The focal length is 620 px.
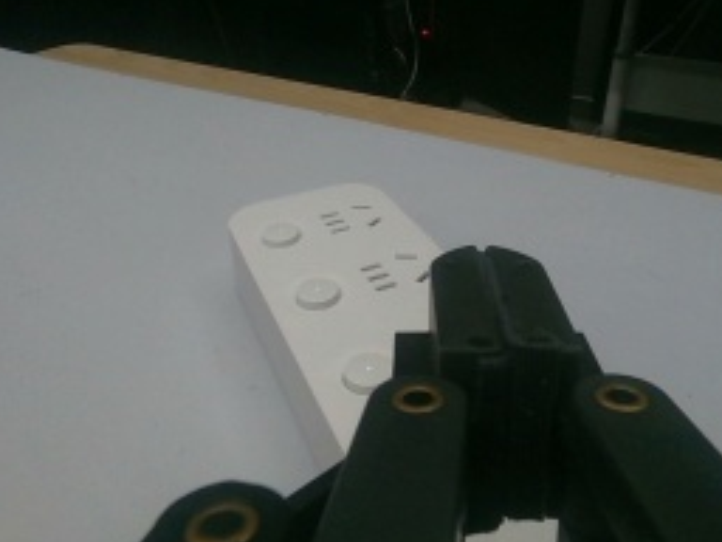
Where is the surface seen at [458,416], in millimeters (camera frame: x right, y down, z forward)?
(11, 16, 67)

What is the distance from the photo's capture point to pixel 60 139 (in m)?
0.41

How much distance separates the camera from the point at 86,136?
1.352ft

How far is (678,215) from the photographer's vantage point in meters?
0.30

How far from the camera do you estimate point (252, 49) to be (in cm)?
167.1

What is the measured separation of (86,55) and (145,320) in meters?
0.46

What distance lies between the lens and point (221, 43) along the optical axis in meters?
1.63

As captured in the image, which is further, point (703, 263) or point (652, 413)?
point (703, 263)

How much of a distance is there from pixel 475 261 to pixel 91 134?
382 millimetres

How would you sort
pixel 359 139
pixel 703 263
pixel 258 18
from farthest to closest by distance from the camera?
pixel 258 18 → pixel 359 139 → pixel 703 263

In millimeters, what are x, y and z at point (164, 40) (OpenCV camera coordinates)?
(-474, -562, 1529)

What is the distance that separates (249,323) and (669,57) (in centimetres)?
169.6

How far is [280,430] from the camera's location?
20.1cm

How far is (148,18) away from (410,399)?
5.291 feet

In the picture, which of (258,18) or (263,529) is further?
(258,18)

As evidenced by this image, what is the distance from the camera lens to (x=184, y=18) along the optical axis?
153.9cm

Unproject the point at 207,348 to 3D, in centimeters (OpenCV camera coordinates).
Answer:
(-5.7, 2.9, 23.6)

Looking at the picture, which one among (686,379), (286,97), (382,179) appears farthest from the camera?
(286,97)

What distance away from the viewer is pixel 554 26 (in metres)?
1.84

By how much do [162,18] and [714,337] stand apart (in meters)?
1.55

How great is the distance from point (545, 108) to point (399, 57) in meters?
0.54

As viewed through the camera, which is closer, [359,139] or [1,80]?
[359,139]

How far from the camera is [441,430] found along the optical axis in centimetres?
6.5
